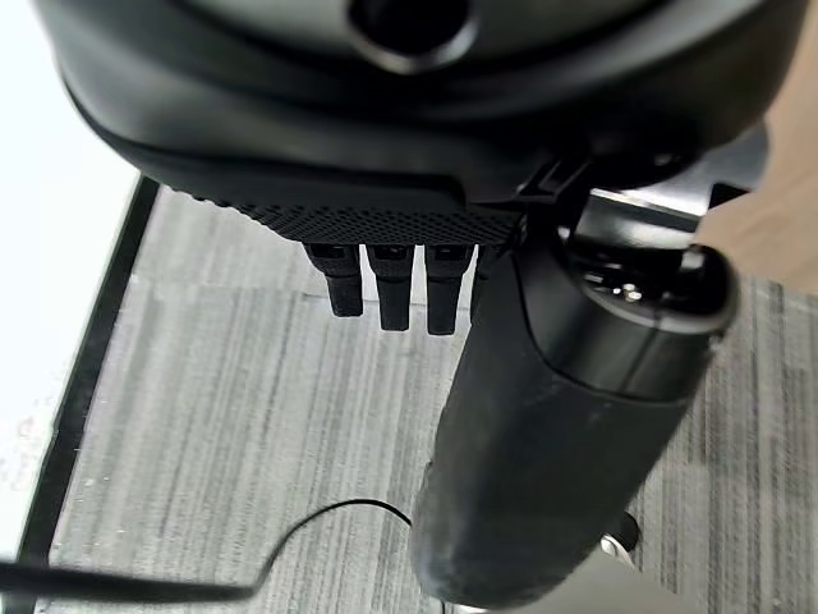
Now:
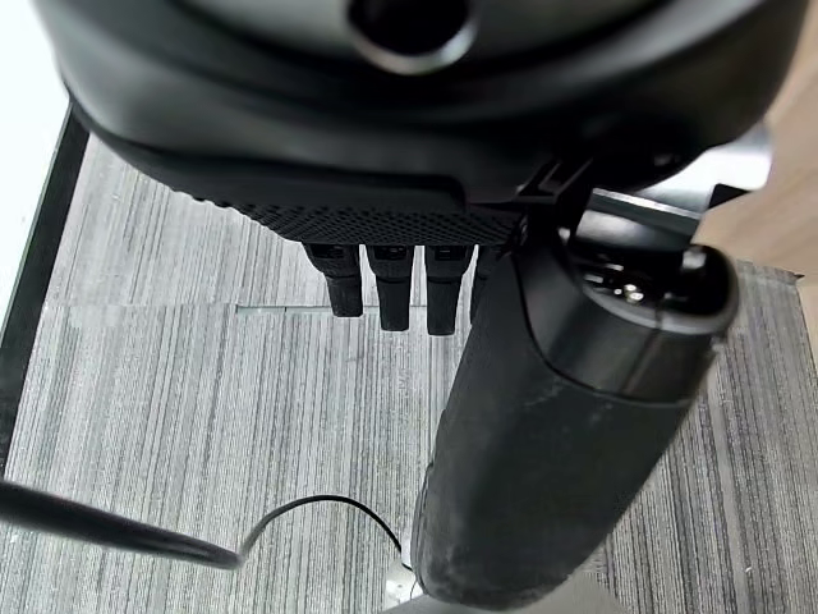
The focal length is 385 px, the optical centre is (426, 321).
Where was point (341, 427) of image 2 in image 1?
[389, 417]
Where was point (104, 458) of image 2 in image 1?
[175, 419]
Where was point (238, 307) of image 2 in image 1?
[305, 295]
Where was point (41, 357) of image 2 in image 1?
[126, 323]
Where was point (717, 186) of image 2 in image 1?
on the gripper
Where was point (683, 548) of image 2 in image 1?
[712, 572]
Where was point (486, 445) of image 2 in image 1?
on the gripper
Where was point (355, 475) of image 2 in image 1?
[398, 463]
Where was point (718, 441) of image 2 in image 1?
[761, 474]
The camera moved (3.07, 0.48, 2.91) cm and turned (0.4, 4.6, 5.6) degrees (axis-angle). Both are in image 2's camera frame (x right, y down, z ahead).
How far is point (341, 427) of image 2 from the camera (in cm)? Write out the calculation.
Same point in image 1: (389, 417)
Lens distortion: small
Corrected for the turn = (389, 417) rotated by (-0.4, -4.6, -5.6) degrees = (367, 426)
Disparity in x = 367 - 341 = 26 px
Pixels from centre = 367 - 426 = -59 px
Depth = (focal length · move right - pixels from centre · move ahead) / disparity = (385 · 3.07 - (-59) · 2.91) / 26 = (1181.95 - (-171.69)) / 26 = 1353.64 / 26 = 52.1 cm
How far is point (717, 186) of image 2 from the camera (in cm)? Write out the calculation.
Same point in image 1: it moves with the camera, so can't triangulate
Depth ≈ 5.6 cm
